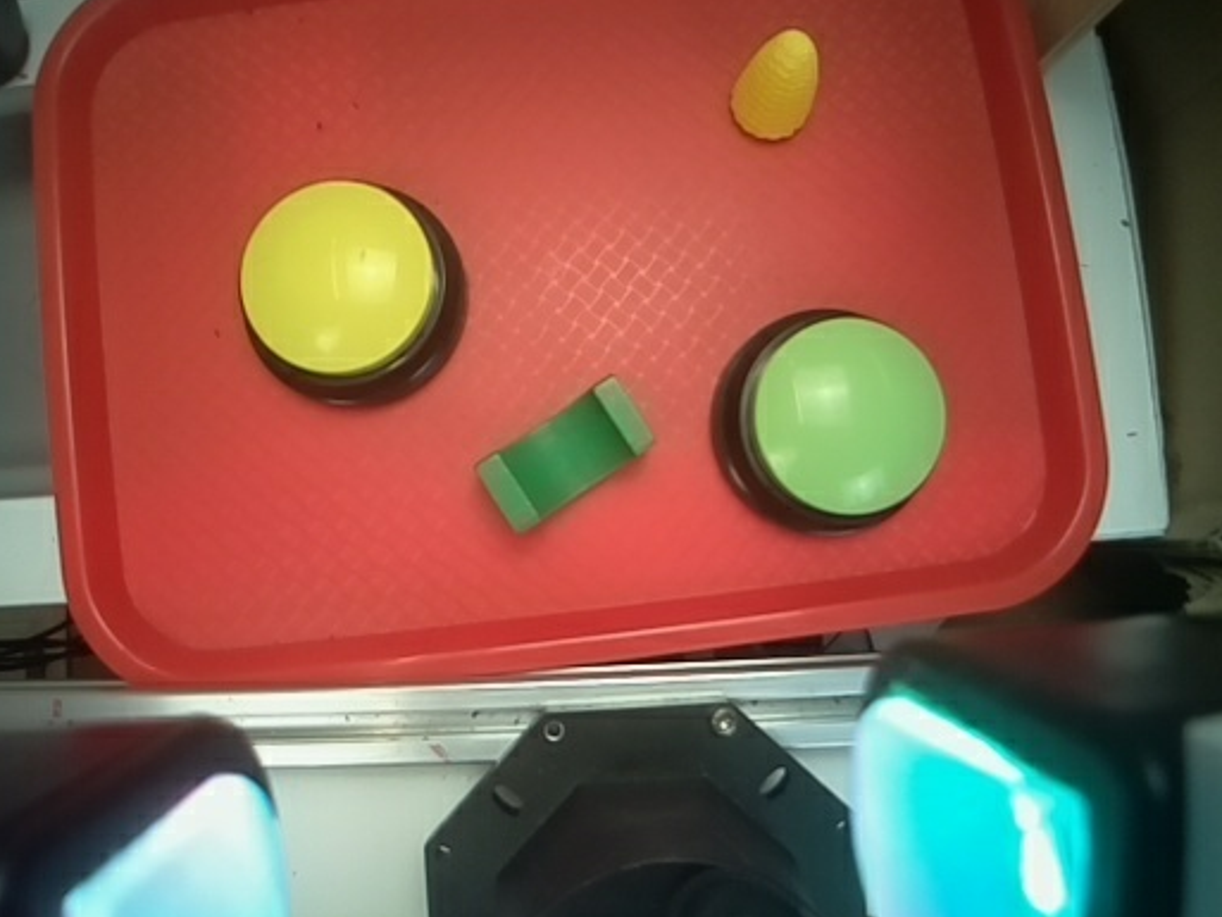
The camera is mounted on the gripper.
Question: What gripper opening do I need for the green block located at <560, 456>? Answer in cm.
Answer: 3.0 cm.

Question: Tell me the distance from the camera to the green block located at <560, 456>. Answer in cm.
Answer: 29.5 cm.

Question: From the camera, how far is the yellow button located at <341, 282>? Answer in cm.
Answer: 27.9 cm.

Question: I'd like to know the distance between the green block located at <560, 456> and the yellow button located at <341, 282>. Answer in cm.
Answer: 10.1 cm.

